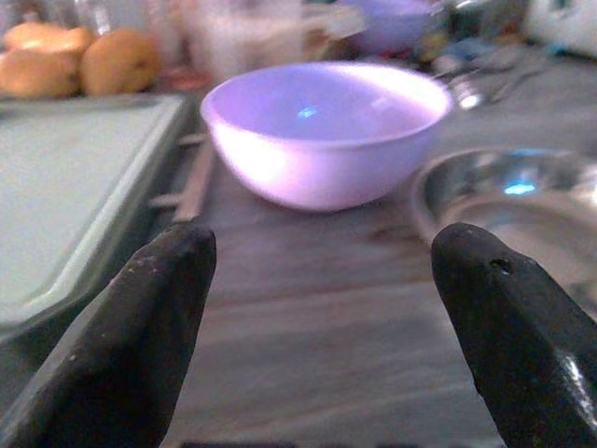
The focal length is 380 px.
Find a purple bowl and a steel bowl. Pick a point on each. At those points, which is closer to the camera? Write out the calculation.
Purple bowl: at (326, 132), depth ≈ 26.3 cm
Steel bowl: at (512, 197), depth ≈ 21.3 cm
Compare the depths: 21.3 < 26.3
Closer: steel bowl
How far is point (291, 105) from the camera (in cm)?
26.5
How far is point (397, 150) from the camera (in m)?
0.174
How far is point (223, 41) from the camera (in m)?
0.312
